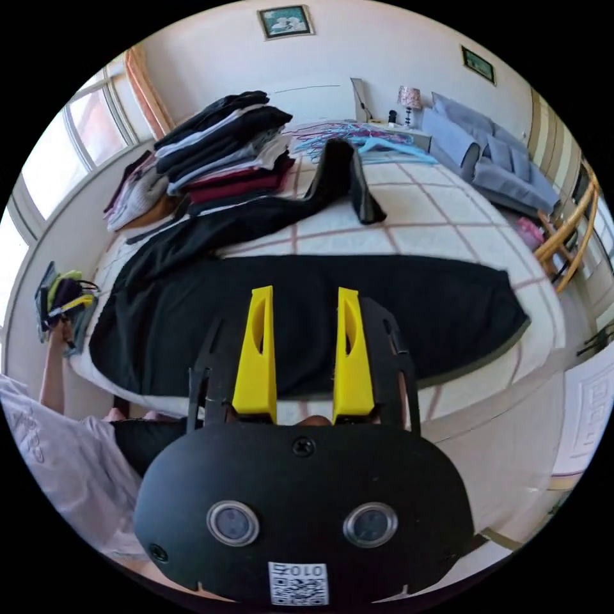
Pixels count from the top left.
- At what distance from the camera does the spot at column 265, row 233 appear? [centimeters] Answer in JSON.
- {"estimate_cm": 35}
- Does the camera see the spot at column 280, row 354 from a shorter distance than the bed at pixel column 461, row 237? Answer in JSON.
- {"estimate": true}
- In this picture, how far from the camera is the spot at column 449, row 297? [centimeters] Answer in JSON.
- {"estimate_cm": 21}
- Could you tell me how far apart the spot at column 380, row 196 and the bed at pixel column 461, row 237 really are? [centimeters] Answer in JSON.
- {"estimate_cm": 22}
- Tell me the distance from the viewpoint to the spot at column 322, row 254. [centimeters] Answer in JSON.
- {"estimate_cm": 29}
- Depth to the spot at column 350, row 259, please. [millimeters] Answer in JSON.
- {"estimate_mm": 271}
